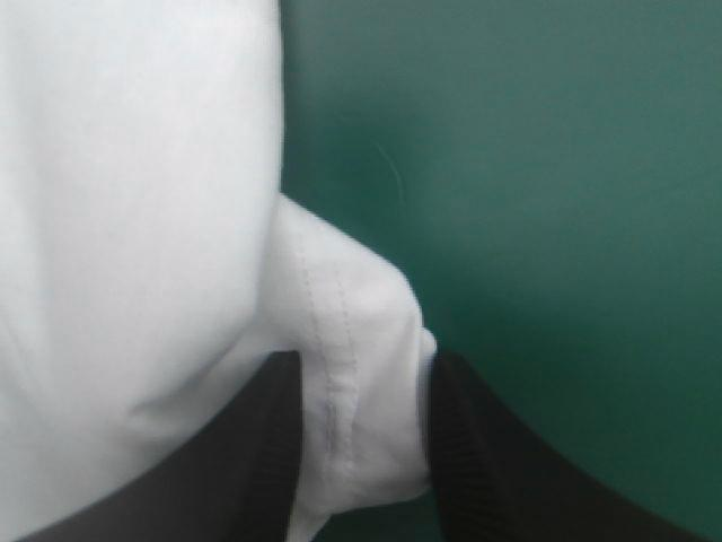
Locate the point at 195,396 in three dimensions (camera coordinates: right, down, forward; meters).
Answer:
(-0.034, 0.032, 0.117)

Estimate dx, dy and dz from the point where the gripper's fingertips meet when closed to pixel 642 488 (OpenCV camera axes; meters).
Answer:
(0.063, 0.023, 0.006)

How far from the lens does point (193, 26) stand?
10.2 centimetres

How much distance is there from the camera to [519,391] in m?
0.123

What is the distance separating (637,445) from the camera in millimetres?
126

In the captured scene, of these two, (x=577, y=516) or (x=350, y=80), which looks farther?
(x=350, y=80)

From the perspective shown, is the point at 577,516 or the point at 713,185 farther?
the point at 713,185

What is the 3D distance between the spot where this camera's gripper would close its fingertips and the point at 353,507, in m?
0.026

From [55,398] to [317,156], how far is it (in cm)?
7.2

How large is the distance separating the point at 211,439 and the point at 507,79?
0.274 feet

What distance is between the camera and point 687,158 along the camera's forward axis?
0.113m

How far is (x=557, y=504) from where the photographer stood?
6.8cm

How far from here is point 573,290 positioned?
11.8cm

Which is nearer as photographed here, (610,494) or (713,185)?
(610,494)

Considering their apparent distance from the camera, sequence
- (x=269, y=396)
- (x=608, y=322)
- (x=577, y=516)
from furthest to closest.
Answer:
(x=608, y=322) → (x=269, y=396) → (x=577, y=516)

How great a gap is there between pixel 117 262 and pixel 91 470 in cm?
4.7

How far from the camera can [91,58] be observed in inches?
4.04

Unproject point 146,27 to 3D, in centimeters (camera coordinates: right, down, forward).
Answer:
(-3.9, -3.9, 10.2)

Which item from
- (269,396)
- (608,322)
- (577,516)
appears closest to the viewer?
(577,516)

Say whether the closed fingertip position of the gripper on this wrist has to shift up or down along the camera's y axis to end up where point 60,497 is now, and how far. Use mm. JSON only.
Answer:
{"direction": "down", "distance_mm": 23}

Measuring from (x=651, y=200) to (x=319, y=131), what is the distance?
6.9 cm

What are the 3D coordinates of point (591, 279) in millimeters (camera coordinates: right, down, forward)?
(49, 7, 118)

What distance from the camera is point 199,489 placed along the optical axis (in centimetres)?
7.0

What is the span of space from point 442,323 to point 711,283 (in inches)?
2.24

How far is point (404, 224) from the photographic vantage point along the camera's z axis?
0.114m

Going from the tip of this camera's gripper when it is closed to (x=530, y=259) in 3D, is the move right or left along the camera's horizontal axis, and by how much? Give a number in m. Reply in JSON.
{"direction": "right", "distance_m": 0.034}
